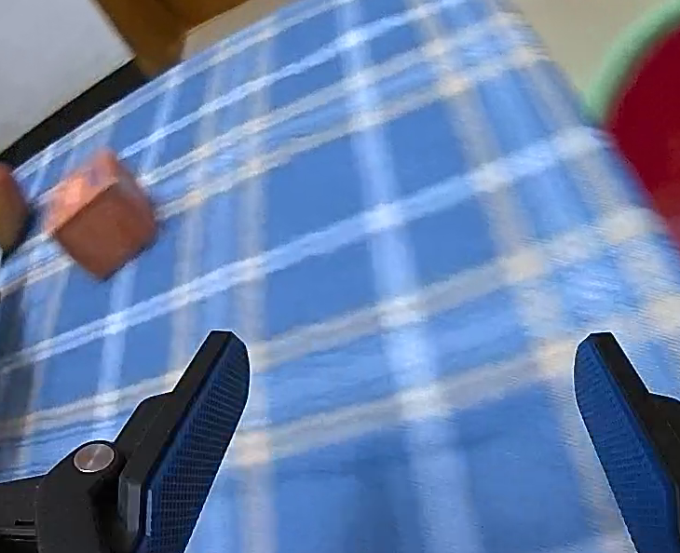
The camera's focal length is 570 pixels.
What's the range from the camera to the spot at pixel x=68, y=74 (centimetres)? Round it. Number only. Answer: 173
which is deeper the spot at pixel x=376, y=199 or the spot at pixel x=672, y=315 Answer: spot at pixel x=376, y=199
What depth does the camera see the spot at pixel x=227, y=328 at (centimetres)? Round it. Number only. Answer: 24
Give me the range from the camera to the spot at pixel x=175, y=178. Measure in centimetres. Round it. Number only. Answer: 33
i need the depth for the spot at pixel x=528, y=318
Measure in centimetres. Round it. Number only. Answer: 18
10 centimeters: is the spot at pixel x=608, y=505 farther than that from the camera? (yes/no) Answer: yes
Tell me how far it is between the spot at pixel x=68, y=74 and the spot at pixel x=528, y=318. Measure in centimetres. Round it. Number only. Answer: 196
